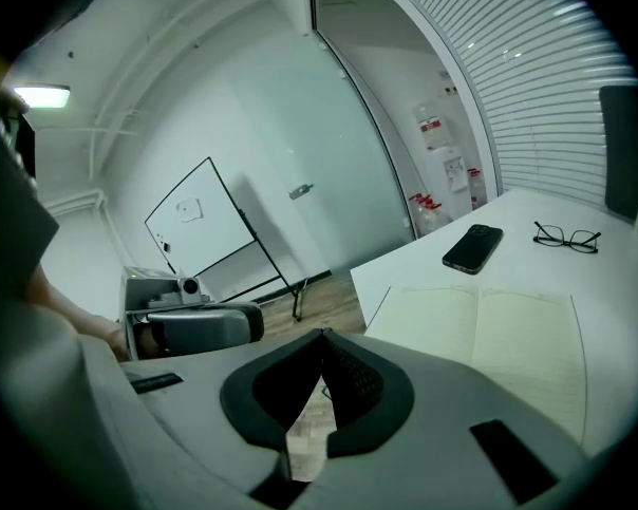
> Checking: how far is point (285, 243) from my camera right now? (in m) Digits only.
1.72
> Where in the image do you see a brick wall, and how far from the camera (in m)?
No brick wall in this image
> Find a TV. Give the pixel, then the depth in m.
No TV visible
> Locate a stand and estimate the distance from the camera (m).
(202, 232), 1.36 m
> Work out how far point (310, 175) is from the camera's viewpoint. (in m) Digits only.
1.21
